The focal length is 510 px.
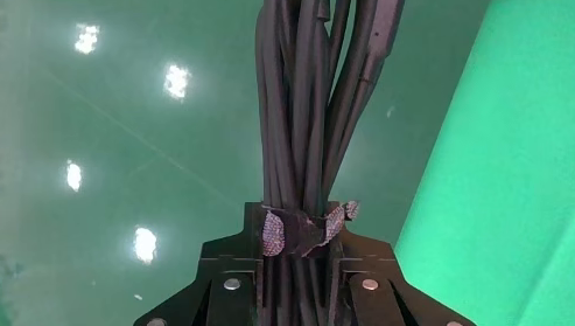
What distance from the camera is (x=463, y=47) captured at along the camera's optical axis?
1.259 ft

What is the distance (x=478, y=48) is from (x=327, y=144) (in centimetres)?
27.6

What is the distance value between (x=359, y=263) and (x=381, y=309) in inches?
0.89

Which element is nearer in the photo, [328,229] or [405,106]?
[328,229]

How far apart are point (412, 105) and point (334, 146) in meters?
0.288

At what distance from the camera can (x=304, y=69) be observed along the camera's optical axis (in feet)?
0.440

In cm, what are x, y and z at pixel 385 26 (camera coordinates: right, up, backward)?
(2.5, 3.5, -13.6)

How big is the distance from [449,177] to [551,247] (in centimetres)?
8.7

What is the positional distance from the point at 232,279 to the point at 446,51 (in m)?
0.321

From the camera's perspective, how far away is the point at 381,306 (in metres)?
0.112

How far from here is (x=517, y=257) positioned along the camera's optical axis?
0.365 metres

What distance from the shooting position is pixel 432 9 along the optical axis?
15.63 inches

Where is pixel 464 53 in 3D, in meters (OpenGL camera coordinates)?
(0.129, 0.079, -0.384)

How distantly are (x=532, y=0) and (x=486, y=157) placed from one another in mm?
107

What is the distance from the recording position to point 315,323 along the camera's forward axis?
0.144 metres

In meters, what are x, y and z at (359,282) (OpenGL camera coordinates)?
(0.017, -0.029, -0.122)

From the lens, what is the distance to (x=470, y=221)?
389mm

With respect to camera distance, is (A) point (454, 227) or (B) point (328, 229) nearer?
(B) point (328, 229)

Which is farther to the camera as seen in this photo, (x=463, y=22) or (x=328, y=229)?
(x=463, y=22)

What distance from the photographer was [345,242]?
145 mm

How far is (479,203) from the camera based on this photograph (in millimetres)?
383
